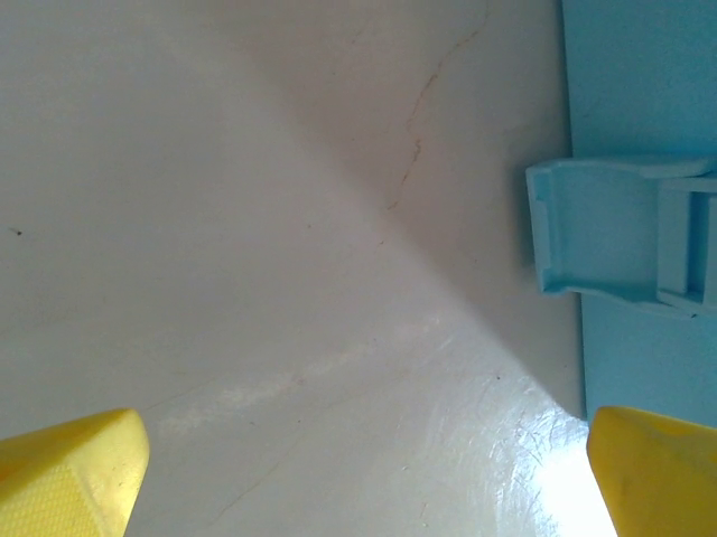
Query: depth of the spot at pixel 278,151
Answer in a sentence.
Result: The camera sees the spot at pixel 278,151 at a depth of 120 mm.
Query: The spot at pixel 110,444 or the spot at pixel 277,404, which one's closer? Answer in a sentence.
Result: Between the spot at pixel 277,404 and the spot at pixel 110,444, the lens is nearest to the spot at pixel 110,444.
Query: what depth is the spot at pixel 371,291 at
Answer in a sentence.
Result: The z-distance from the camera to the spot at pixel 371,291 is 144 mm.
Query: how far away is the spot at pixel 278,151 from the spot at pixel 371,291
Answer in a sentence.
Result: The 3D distance between the spot at pixel 371,291 and the spot at pixel 278,151 comes to 53 mm.
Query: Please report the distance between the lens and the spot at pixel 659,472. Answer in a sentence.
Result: The distance from the camera to the spot at pixel 659,472 is 73 mm.
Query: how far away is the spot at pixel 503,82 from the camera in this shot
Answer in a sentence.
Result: Seen from the camera, the spot at pixel 503,82 lies at a depth of 141 mm.
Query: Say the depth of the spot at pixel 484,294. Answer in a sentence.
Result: Relative to the camera, the spot at pixel 484,294 sits at a depth of 163 mm.
